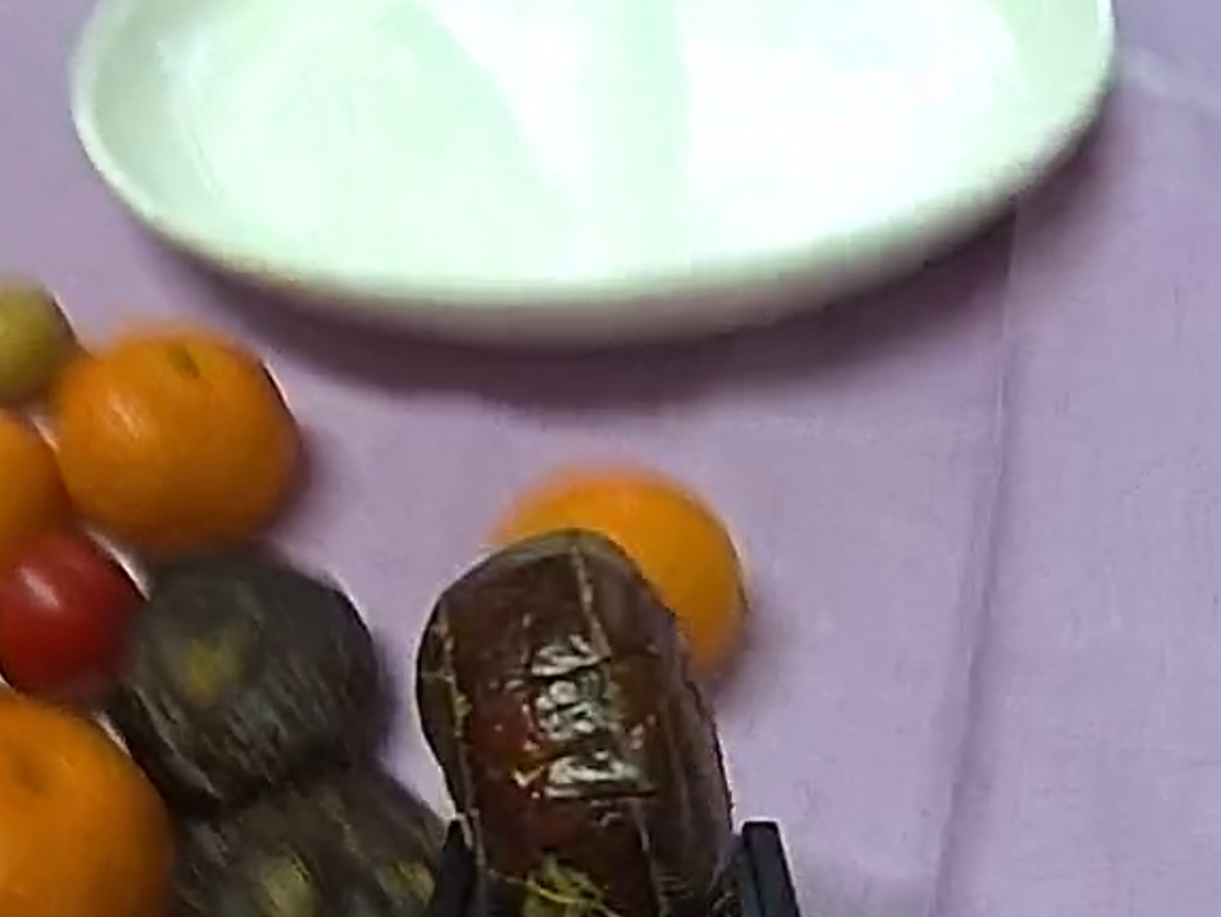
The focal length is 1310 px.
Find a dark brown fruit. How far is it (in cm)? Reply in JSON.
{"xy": [579, 760], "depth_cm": 9.7}
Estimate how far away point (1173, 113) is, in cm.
29.4
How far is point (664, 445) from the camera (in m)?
0.25
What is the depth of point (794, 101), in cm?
30.8
